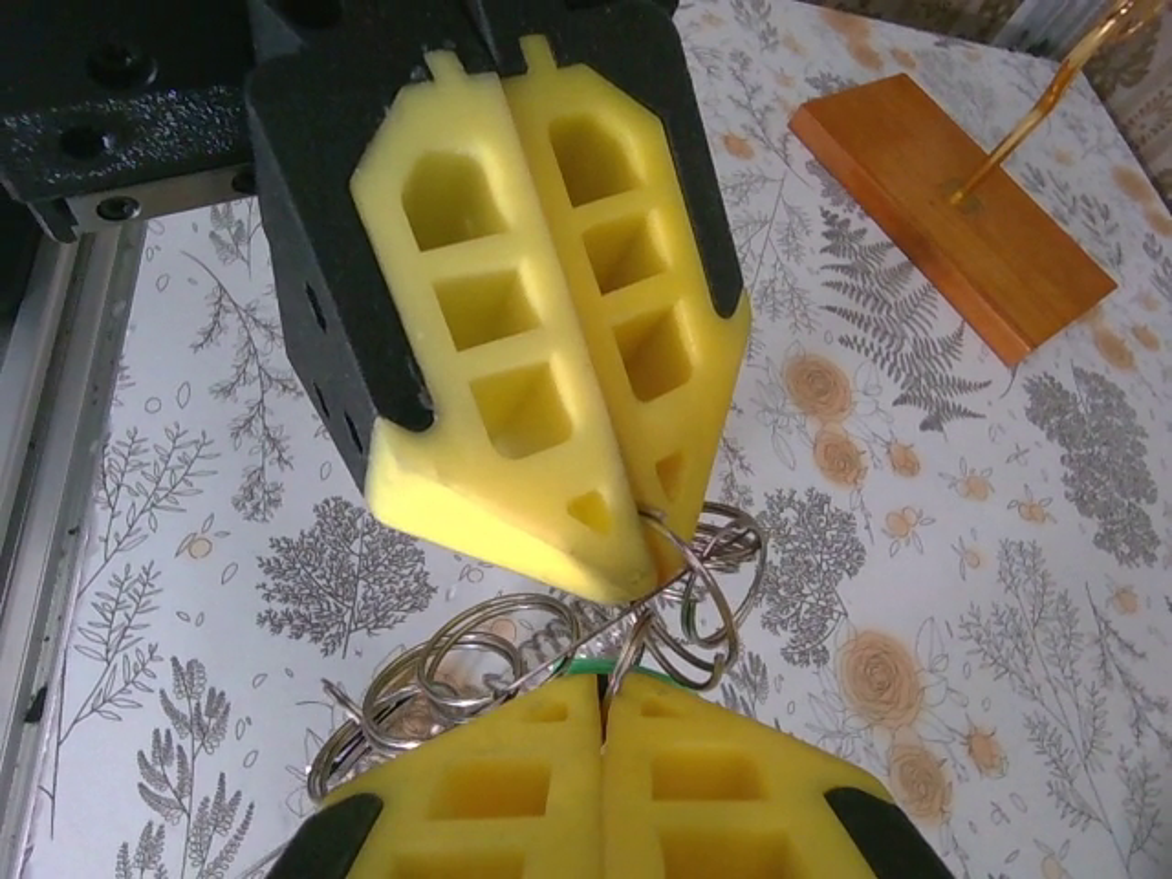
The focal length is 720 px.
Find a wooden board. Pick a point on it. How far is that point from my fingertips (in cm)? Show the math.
Where the fingertips would meet: at (600, 711), depth ≈ 9.3 cm
Wooden board: at (1019, 279), depth ≈ 43.9 cm
Forward = object depth − fingertip depth = 43.9 − 9.3 = 34.6 cm
Right of the fingertips ≈ 26.4 cm
Down from the fingertips ≈ -13.4 cm
Total distance = √(forward² + right² + down²) = √(34.6² + 26.4² + (-13.4)²) = 45.5 cm
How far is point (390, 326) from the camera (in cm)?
7.3
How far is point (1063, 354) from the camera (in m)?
0.446
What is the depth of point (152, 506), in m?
0.259
